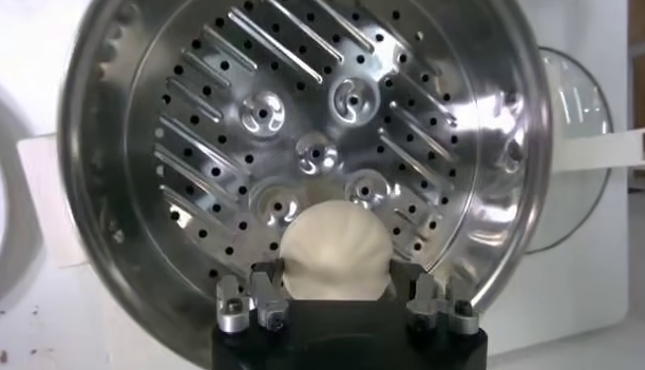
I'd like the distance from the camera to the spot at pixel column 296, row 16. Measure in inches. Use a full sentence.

From the viewpoint of this photo, the spot at pixel column 296, row 16 is 10.4 in away.

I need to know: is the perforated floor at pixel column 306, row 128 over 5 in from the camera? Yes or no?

Yes.

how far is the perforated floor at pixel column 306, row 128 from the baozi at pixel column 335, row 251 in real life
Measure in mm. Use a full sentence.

Measured point to point, the baozi at pixel column 335, row 251 and the perforated floor at pixel column 306, row 128 are 100 mm apart.

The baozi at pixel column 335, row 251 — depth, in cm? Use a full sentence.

From where the picture was taken, the baozi at pixel column 335, row 251 is about 23.7 cm away.

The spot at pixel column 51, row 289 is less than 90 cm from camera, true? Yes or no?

Yes.

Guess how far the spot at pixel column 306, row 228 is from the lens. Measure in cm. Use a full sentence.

The spot at pixel column 306, row 228 has a depth from the camera of 24.2 cm.

